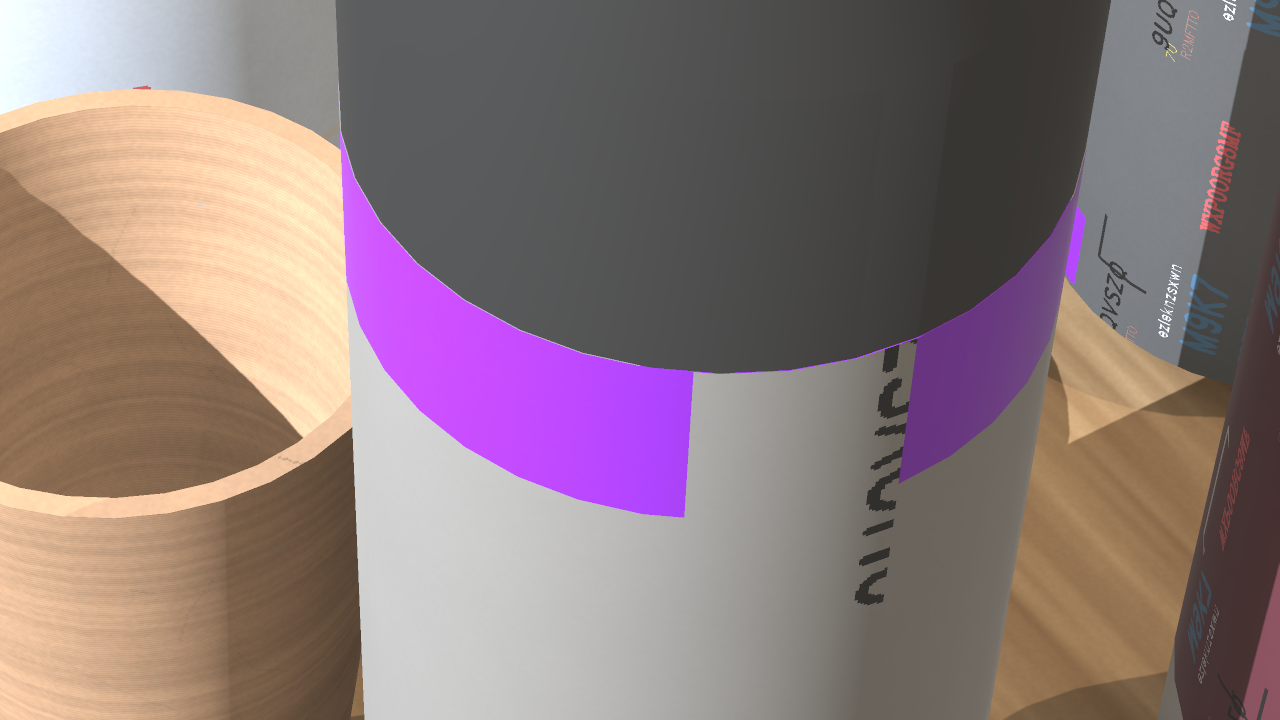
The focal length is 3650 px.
**Question:** The surface at column 587, row 585 is how far from the camera? Measure in mm. Format: JSON
**Answer:** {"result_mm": 373}

**Question:** distance camera the surface at column 223, row 449
Measure in mm. Format: JSON
**Answer:** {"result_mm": 495}

**Question:** When you look at this photo, can you tell me which of the two, the surface at column 1266, row 545 or the surface at column 535, row 106, is positioned farther away from the camera that took it? Format: JSON
**Answer:** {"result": "surface at column 1266, row 545"}

**Question:** Which object lies further away from the lens, the surface at column 604, row 369 or the surface at column 7, row 6? Format: JSON
**Answer:** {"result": "surface at column 7, row 6"}

**Question:** Tell me how far into the scene the surface at column 393, row 593 sits, measured from the camera. Measure in mm. Format: JSON
**Answer:** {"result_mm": 400}

**Question:** For the log: distance between the surface at column 7, row 6 and the surface at column 587, row 585? Measure in mm. Format: JSON
**Answer:** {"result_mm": 138}

**Question:** How far off is the surface at column 393, row 593 from the surface at column 223, row 449? Measure in mm. Format: JSON
**Answer:** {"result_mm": 100}

